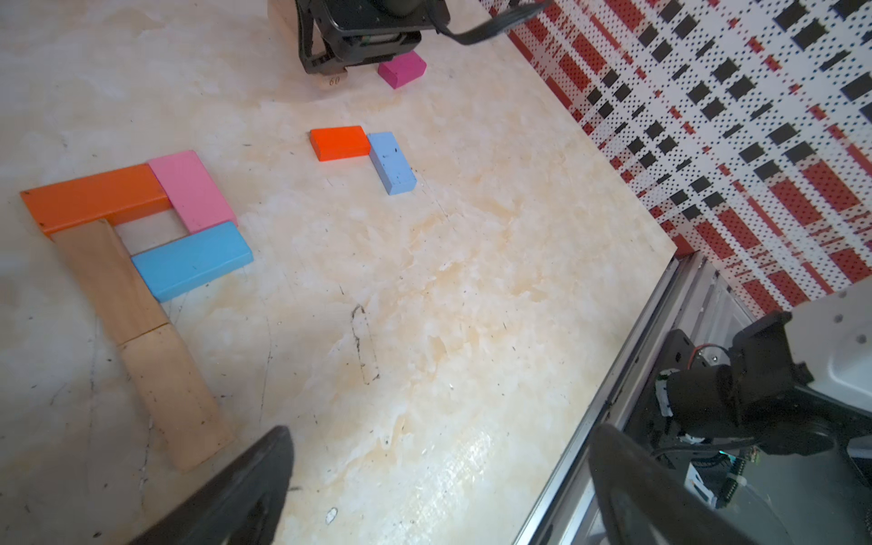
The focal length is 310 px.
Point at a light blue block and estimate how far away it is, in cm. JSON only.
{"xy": [391, 163], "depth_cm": 30.0}
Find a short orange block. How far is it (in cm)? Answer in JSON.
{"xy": [340, 142], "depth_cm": 28.7}
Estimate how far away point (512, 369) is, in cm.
28.2
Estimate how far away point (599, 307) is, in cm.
36.5
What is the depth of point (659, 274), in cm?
44.8
